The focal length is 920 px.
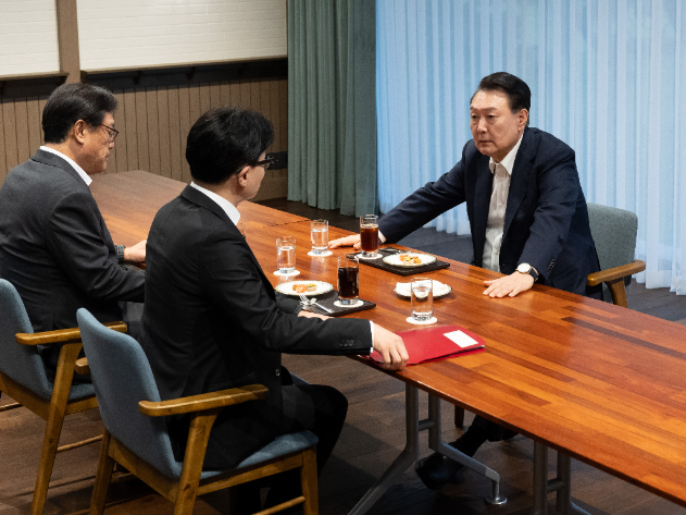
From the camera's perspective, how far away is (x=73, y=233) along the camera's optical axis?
293 cm

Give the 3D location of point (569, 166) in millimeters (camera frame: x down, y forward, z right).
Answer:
(-334, 3363, 827)

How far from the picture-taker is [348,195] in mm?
7673

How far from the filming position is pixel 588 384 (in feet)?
7.17

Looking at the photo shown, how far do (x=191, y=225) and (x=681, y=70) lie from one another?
387cm

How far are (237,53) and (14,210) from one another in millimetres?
5220

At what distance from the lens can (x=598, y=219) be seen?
11.8ft

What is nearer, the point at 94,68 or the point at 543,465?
the point at 543,465

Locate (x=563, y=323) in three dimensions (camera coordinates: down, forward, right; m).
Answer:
(0.19, 2.62, 0.63)

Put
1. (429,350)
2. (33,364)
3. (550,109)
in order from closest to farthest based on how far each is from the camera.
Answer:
(429,350)
(33,364)
(550,109)

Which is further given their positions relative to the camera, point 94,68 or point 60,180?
point 94,68

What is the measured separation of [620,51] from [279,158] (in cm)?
368

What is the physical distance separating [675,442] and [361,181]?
19.0 ft

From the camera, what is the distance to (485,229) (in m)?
3.56

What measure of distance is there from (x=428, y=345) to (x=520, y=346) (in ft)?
0.81

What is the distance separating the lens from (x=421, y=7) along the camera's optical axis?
22.9 feet

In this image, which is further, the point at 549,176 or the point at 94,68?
the point at 94,68

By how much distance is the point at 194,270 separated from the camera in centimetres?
232

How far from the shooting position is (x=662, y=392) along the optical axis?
213cm

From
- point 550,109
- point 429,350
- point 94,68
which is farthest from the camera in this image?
point 94,68

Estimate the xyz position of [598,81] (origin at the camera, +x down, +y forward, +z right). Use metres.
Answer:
(-1.09, 5.71, 1.59)

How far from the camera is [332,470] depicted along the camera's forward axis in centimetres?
339

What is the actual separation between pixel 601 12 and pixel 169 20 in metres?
3.62
